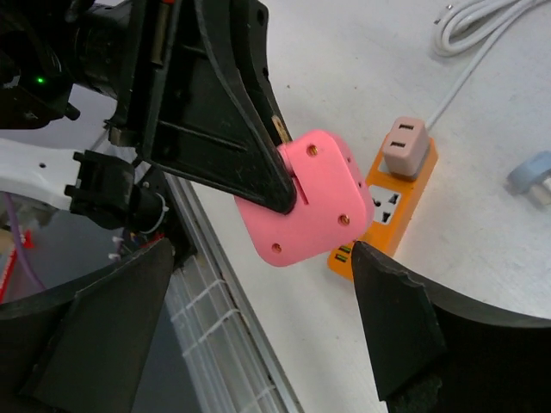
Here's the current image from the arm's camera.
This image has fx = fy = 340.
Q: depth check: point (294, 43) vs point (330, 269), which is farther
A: point (294, 43)
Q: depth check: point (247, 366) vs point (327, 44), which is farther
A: point (327, 44)
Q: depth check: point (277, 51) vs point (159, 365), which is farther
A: point (277, 51)
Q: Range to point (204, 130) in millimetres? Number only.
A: 176
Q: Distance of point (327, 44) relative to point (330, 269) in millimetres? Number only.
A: 322
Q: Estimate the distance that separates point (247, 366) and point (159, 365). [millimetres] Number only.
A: 140
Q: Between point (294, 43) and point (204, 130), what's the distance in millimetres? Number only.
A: 407
